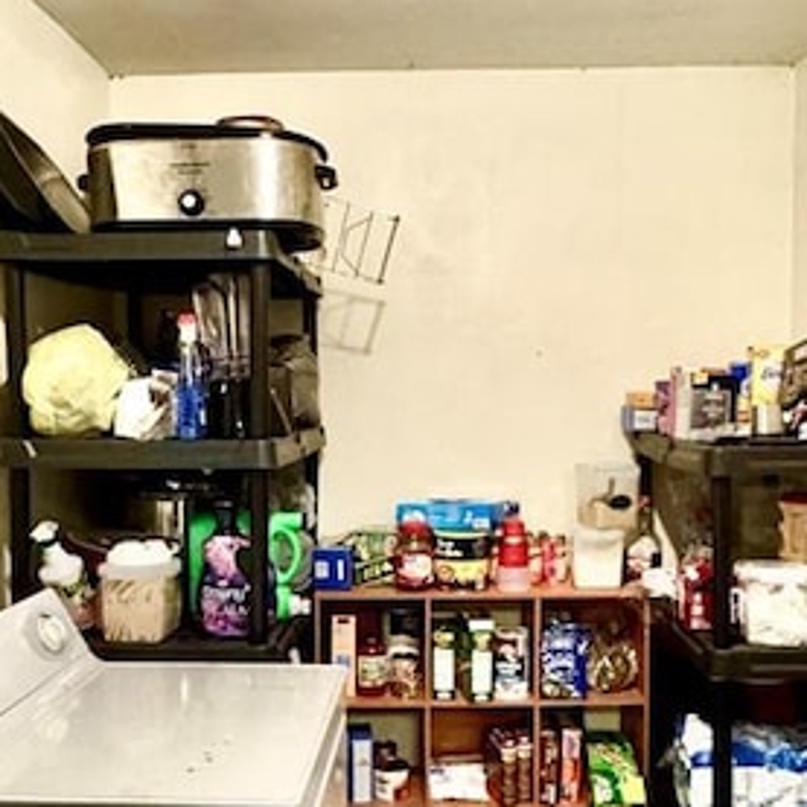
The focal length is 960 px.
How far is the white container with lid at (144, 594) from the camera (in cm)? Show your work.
Opposite edges: (139, 539), (139, 648)
True size ≈ 23.7 cm
Size in the image = 648 - 539 = 109 px
Distance = focal length × true size / size in the image = 960 × 23.7 / 109 = 208.7 cm
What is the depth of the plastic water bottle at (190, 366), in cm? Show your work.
Opposite edges: (190, 308), (190, 440)
True size ≈ 29.6 cm
Size in the image = 440 - 308 = 132 px
Distance = focal length × true size / size in the image = 960 × 29.6 / 132 = 215.3 cm
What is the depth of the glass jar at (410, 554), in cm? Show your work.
Opposite edges: (412, 509), (413, 590)
True size ≈ 23.0 cm
Size in the image = √((413 - 412)² + (590 - 509)²) = 81 px
Distance = focal length × true size / size in the image = 960 × 23.0 / 81 = 272.6 cm
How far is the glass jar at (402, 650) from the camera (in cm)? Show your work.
Opposite edges: (402, 611), (406, 700)
True size ≈ 25.2 cm
Size in the image = √((406 - 402)² + (700 - 611)²) = 89 px
Distance = focal length × true size / size in the image = 960 × 25.2 / 89 = 271.8 cm
